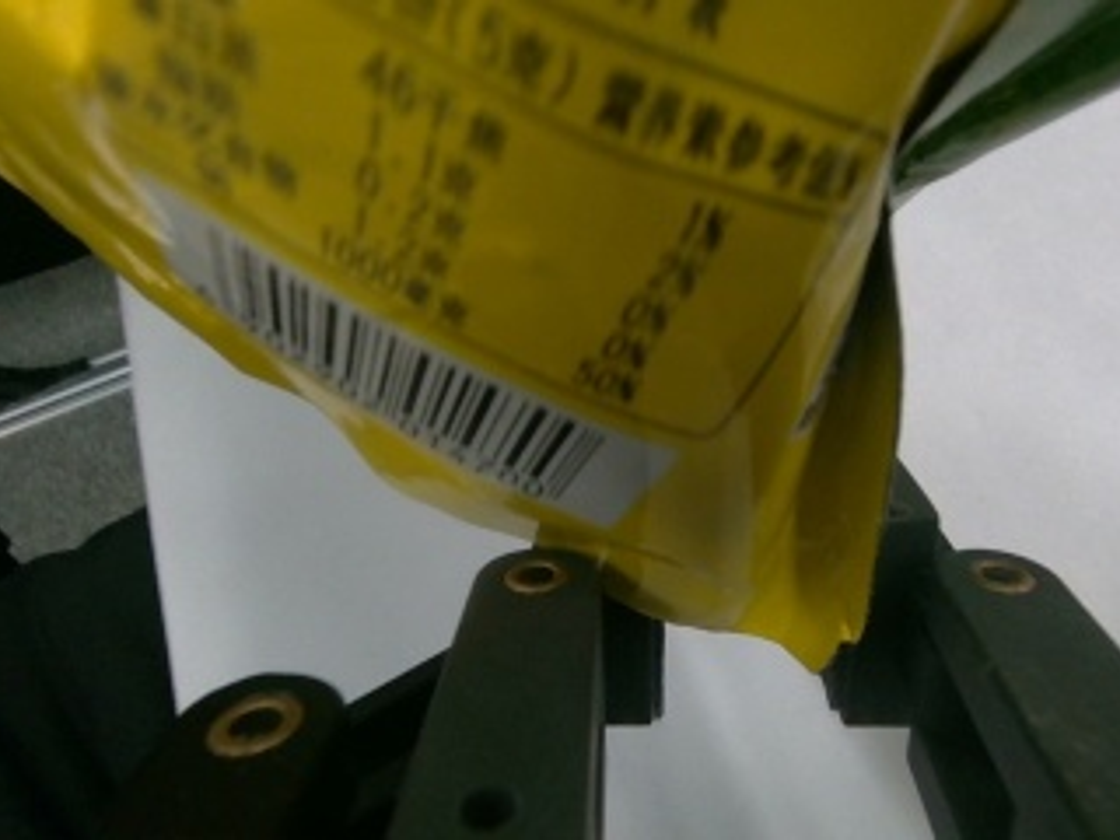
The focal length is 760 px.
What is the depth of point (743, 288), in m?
0.05
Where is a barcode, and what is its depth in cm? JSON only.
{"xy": [491, 428], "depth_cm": 5.8}
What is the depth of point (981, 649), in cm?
6.2
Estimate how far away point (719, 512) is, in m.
0.07
